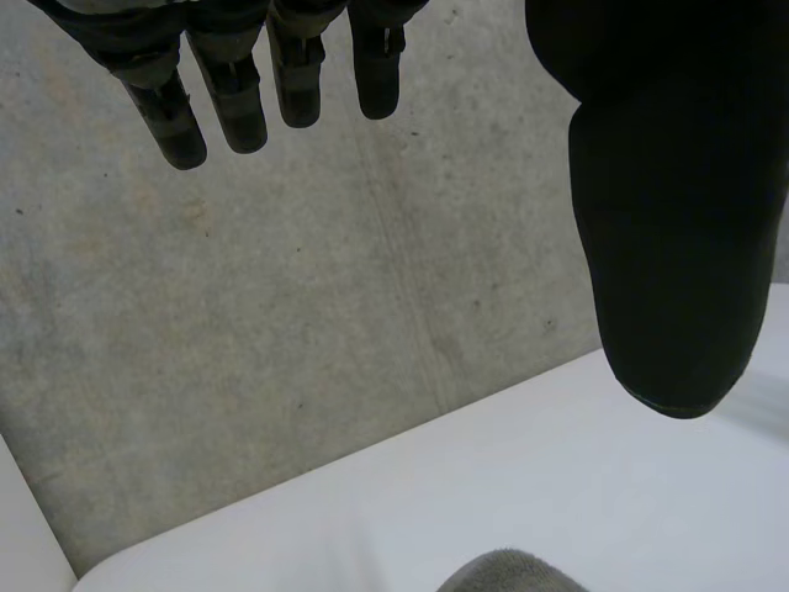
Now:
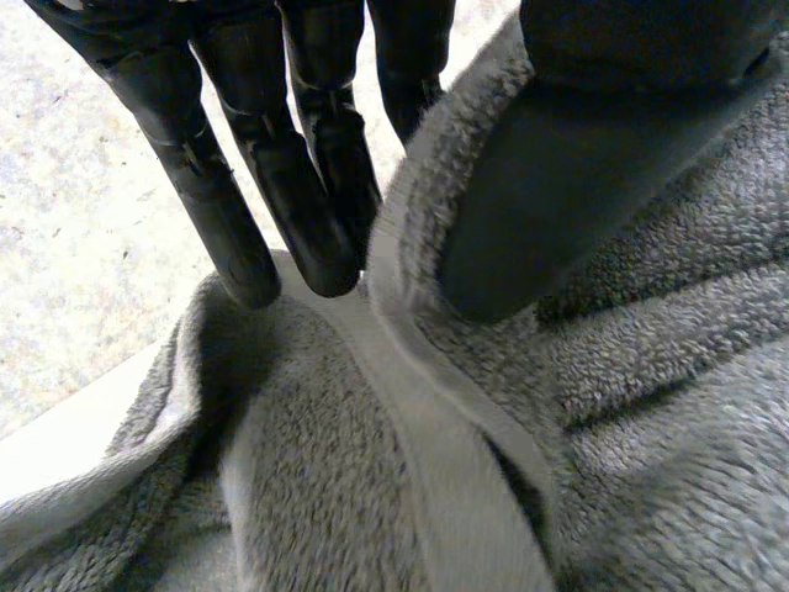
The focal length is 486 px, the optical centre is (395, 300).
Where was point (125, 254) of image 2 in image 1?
[300, 406]
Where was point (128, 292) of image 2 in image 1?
[295, 434]
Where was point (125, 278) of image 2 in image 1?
[295, 423]
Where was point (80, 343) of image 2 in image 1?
[254, 464]
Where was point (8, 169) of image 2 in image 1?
[244, 340]
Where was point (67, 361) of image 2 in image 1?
[242, 475]
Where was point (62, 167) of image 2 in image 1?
[277, 341]
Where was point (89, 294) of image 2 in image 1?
[269, 430]
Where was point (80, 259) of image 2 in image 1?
[271, 406]
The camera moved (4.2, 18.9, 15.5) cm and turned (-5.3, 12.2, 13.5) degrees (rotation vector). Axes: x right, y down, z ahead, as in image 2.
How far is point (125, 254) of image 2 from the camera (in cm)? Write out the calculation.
In image 1: (300, 406)
Lens distortion: small
Corrected for the turn = (300, 406) rotated by (5.3, -12.2, -13.5) degrees = (214, 397)
Parallax in y = 397 - 254 = 143 px
Pixels from centre = 397 - 300 = 97 px
Depth = (focal length * move down - pixels from centre * move ahead) / parallax = (486 * 18.9 - 97 * 15.5) / 143 = (9185.4 - 1503.5) / 143 = 7681.9 / 143 = 53.7 cm
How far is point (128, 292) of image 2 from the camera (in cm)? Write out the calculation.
In image 1: (295, 434)
Lens distortion: small
Corrected for the turn = (295, 434) rotated by (5.3, -12.2, -13.5) degrees = (216, 426)
Parallax in y = 426 - 292 = 134 px
Pixels from centre = 426 - 300 = 126 px
Depth = (focal length * move down - pixels from centre * move ahead) / parallax = (486 * 18.9 - 126 * 15.5) / 134 = (9185.4 - 1953) / 134 = 7232.4 / 134 = 54.0 cm
